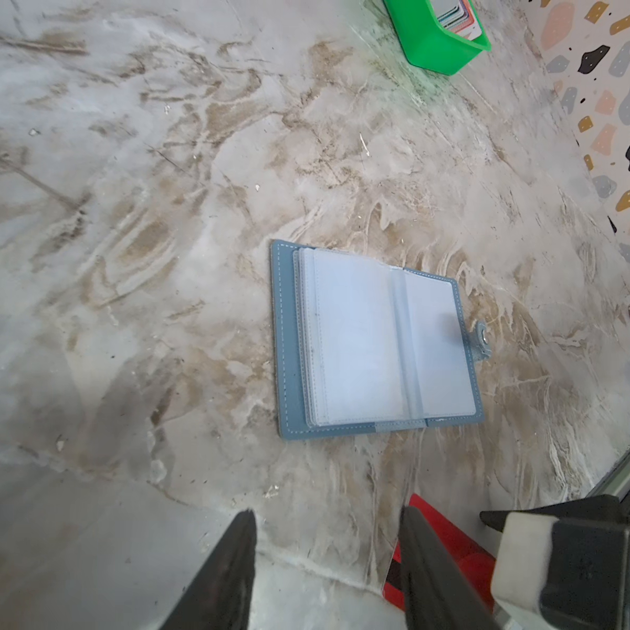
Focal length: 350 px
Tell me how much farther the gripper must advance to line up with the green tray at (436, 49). about 34.2cm
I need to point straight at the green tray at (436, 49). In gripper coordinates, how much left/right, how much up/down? right by 10.2cm and up by 15.6cm
